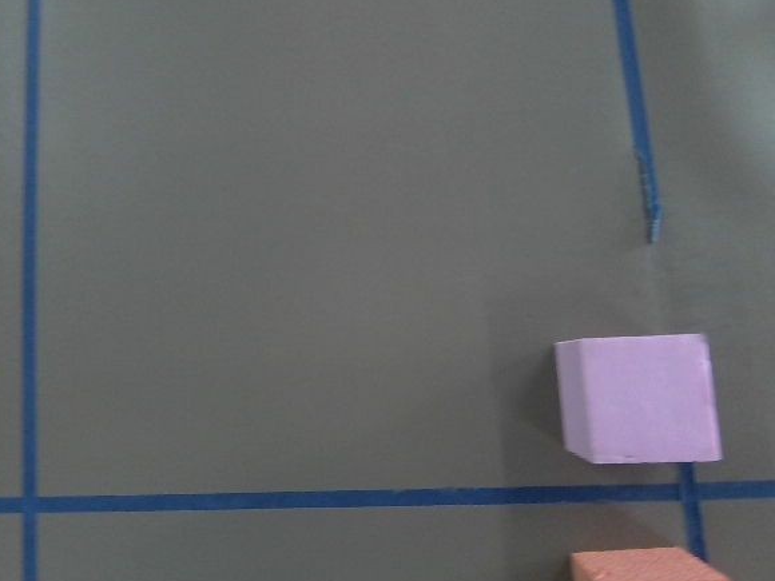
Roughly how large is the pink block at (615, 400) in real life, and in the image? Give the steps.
Actual size: about 7.6 cm
Opposite edges: (562, 403), (714, 396)
Size in pixels = sqrt((714 - 562)^2 + (403 - 396)^2) = 152 px
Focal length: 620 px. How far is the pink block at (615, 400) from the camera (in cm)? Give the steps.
Distance = focal length * actual size / size in pixels = 620 * 7.6 / 152 = 31.0 cm
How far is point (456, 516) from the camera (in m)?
0.367
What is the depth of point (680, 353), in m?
0.309
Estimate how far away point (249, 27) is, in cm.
42.2
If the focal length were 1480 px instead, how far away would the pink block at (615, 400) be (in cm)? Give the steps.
Distance = focal length * actual size / size in pixels = 1480 * 7.6 / 152 = 74.0 cm
